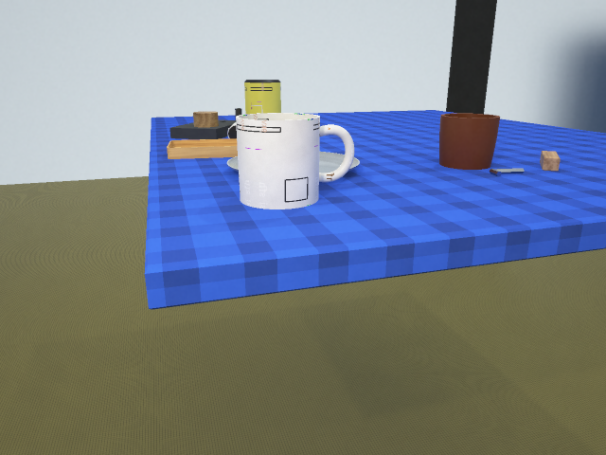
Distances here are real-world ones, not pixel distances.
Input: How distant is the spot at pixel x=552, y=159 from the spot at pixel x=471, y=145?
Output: 109 millimeters
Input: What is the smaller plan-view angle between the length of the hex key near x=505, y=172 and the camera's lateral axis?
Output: 8°
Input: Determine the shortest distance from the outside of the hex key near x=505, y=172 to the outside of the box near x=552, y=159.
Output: 38 millimeters
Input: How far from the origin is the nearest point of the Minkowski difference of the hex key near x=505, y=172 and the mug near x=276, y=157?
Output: 214 millimeters
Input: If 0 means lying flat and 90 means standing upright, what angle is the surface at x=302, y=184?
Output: 89°
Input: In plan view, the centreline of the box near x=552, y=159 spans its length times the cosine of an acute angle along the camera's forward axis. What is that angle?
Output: 23°
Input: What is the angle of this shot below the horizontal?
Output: 18°
